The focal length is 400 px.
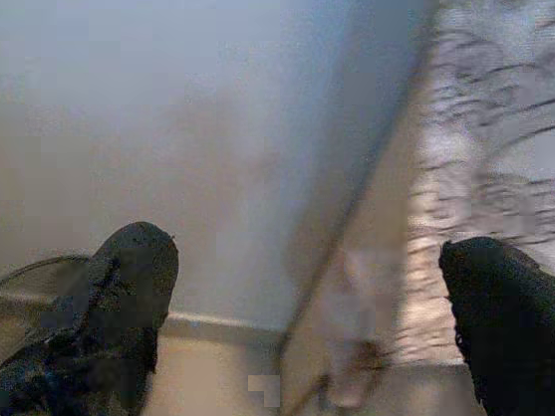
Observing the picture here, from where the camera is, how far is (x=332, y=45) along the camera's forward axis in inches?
14.43

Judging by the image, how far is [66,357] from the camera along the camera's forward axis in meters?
0.059

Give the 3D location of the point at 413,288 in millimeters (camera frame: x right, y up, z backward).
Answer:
(92, -54, -272)

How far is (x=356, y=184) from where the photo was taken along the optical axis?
19.01 inches

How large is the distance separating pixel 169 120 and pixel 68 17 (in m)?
0.129

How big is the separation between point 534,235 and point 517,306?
0.166 meters

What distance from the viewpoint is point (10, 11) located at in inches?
14.44

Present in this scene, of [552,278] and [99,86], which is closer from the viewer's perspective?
[552,278]

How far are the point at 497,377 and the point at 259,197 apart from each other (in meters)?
0.442

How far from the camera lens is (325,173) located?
1.560 ft

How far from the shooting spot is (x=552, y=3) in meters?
0.177

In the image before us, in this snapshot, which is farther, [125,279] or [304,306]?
[304,306]

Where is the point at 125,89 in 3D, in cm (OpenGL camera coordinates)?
(-15.6, 12.2, -41.7)

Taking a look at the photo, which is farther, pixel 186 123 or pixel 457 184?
pixel 186 123

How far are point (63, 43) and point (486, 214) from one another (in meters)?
0.392

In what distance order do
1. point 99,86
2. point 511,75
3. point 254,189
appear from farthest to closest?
point 254,189, point 99,86, point 511,75

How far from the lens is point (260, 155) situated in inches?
18.33

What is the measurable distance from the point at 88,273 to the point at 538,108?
208mm

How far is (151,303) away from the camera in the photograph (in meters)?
0.084

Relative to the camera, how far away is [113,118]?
44.5cm

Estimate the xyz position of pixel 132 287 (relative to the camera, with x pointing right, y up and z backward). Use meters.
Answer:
(-0.028, -0.015, -0.077)

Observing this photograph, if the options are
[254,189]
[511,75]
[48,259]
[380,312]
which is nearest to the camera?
[511,75]

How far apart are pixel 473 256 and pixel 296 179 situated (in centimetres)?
40.0
